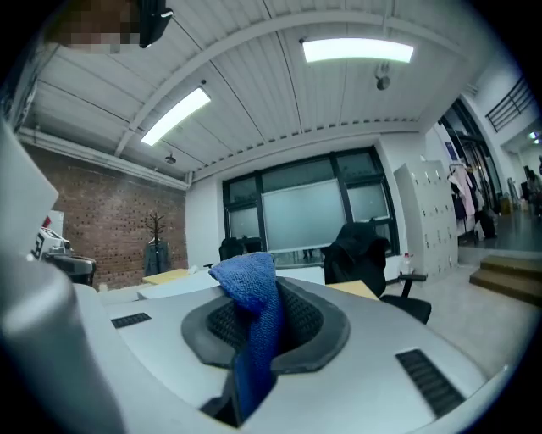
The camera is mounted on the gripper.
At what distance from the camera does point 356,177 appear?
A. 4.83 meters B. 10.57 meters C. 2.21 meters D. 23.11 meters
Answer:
C
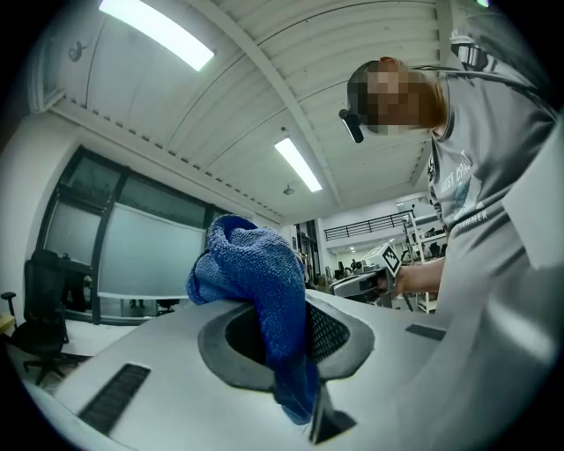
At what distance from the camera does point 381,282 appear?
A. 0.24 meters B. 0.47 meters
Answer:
A
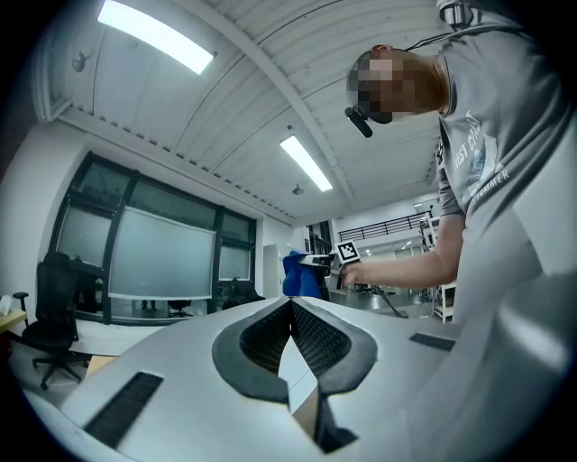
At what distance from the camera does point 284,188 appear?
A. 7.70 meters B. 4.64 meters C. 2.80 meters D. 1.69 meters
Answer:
C
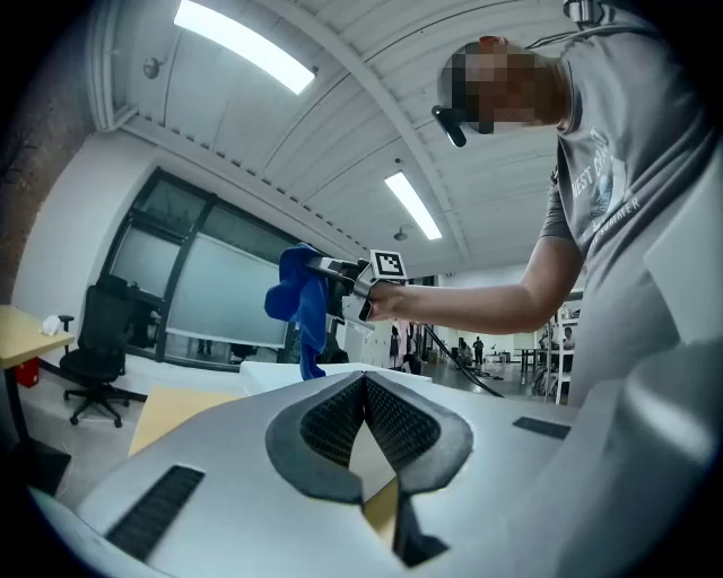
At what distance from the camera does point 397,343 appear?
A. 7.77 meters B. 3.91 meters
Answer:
B
